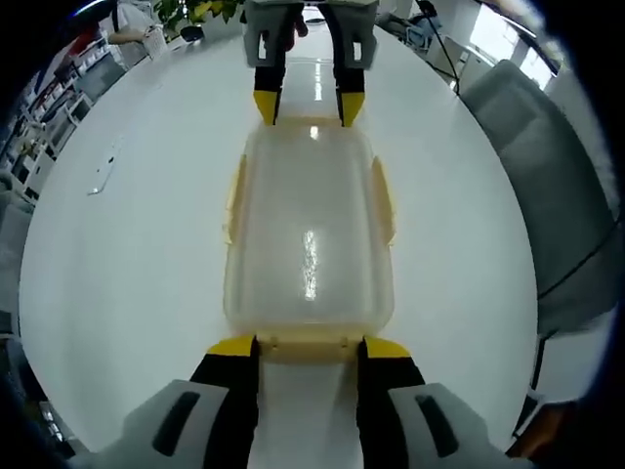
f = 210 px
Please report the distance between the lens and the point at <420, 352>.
0.119 metres
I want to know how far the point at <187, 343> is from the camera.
0.118 metres
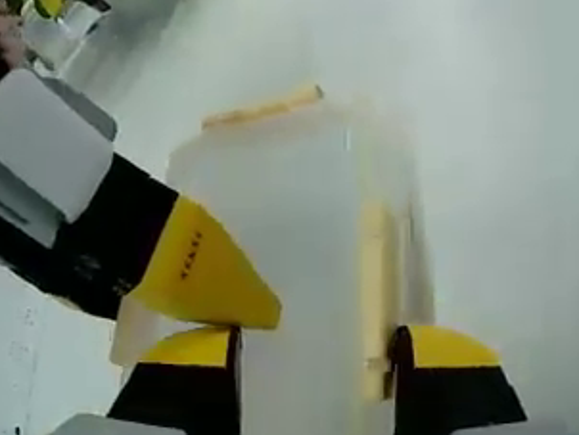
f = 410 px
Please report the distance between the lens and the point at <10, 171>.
0.068 metres
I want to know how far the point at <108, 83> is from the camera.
0.492 metres
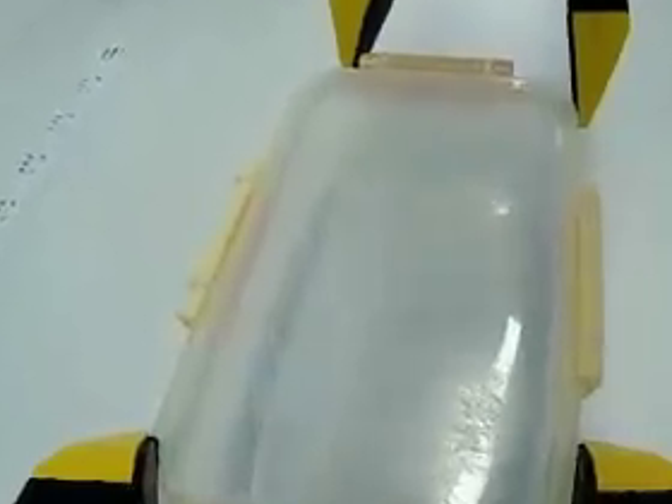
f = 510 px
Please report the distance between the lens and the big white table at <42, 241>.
0.281 metres
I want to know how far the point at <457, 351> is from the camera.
0.180 metres
